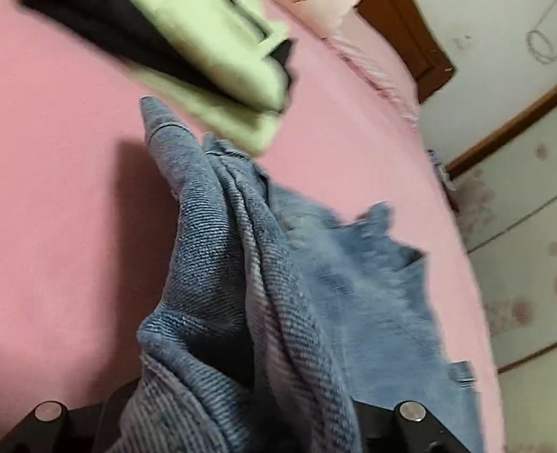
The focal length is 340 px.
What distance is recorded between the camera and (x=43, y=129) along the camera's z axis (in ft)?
0.488

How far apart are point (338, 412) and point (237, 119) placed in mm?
227

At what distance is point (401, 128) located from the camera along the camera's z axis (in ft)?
3.772

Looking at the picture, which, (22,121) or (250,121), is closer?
(22,121)

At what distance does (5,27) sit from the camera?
15.2 cm

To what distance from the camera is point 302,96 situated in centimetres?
50.1

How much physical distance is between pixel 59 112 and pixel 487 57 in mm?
2097

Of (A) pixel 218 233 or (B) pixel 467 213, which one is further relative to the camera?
(B) pixel 467 213

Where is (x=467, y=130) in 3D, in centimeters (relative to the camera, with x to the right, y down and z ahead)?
(120.2, -59.3, 181.1)

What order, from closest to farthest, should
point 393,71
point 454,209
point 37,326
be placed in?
point 37,326 < point 393,71 < point 454,209

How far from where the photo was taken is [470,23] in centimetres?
136.2

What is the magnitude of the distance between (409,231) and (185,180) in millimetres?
508

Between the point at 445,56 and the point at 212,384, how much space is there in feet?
6.185

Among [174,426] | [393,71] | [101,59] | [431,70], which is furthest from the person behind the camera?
[431,70]

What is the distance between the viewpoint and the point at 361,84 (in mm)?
1065

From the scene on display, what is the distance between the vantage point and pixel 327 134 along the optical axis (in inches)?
18.99

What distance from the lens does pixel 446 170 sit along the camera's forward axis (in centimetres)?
199.3

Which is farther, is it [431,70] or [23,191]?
[431,70]

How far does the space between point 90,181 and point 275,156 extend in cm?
20.0

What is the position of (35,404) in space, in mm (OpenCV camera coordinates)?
(-85, 66, 86)

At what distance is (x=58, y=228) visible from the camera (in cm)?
13.0

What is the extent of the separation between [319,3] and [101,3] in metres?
0.901

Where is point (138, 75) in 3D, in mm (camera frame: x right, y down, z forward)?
(-100, -114, 216)
